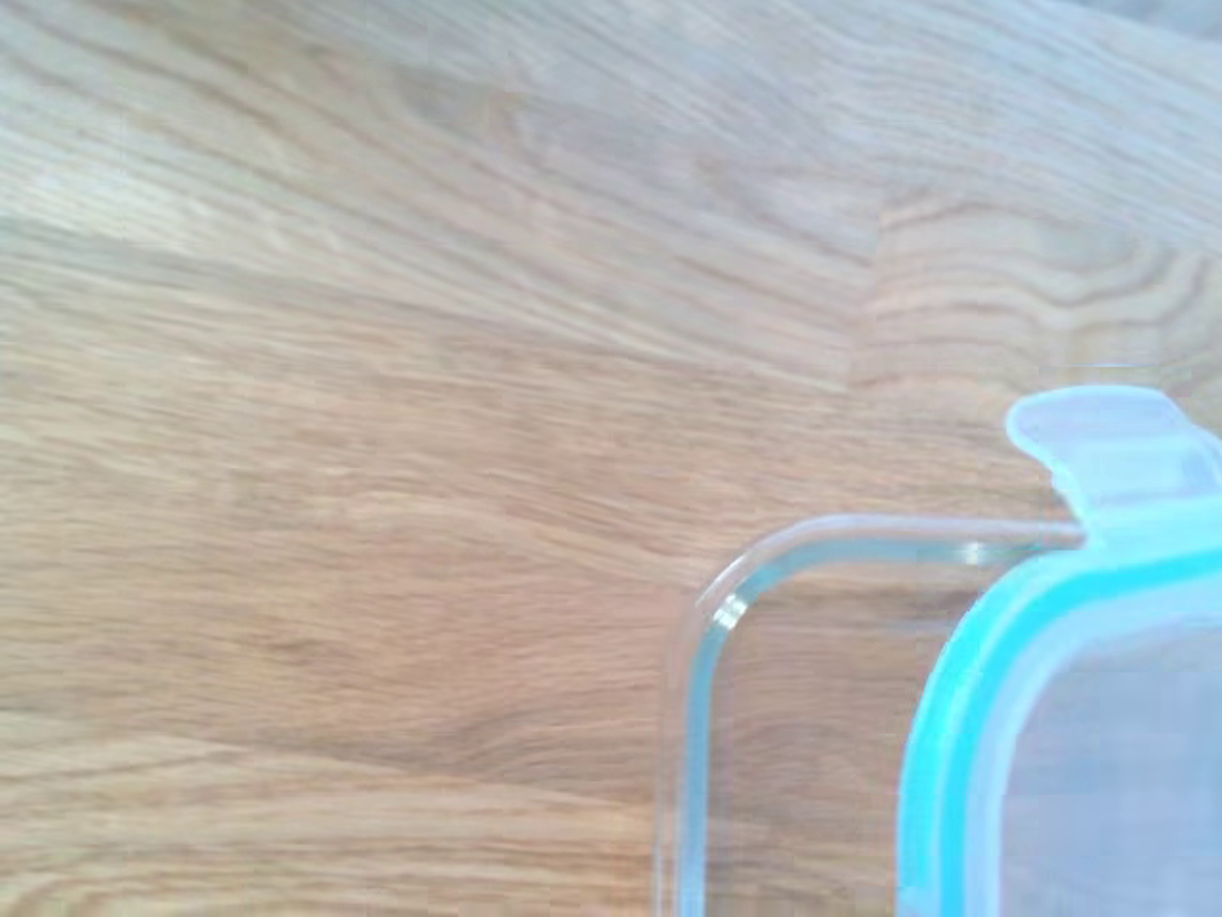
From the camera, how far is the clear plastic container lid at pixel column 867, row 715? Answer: Around 0.26 m
